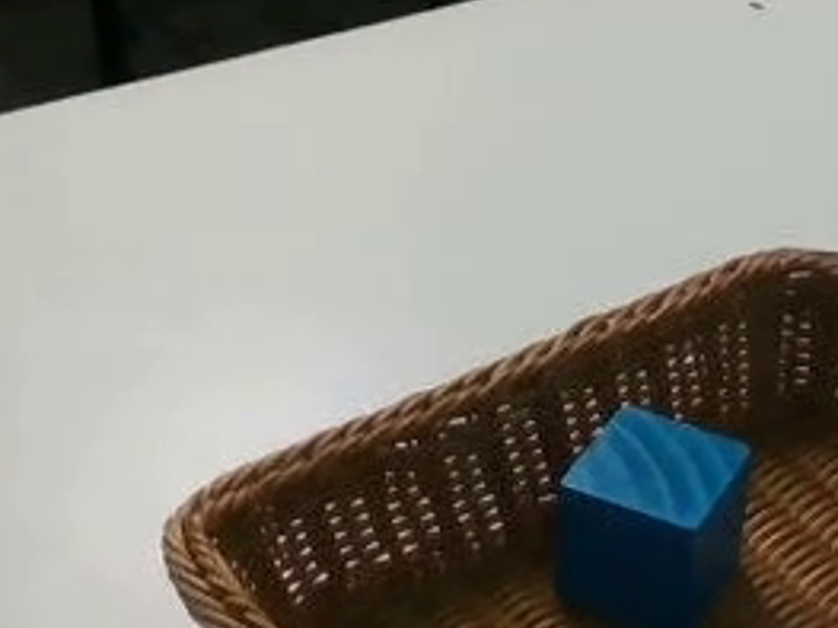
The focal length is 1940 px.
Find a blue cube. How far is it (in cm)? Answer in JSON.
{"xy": [654, 492], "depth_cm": 63.6}
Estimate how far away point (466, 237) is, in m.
0.873
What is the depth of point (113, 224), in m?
0.867
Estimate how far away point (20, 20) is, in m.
2.730
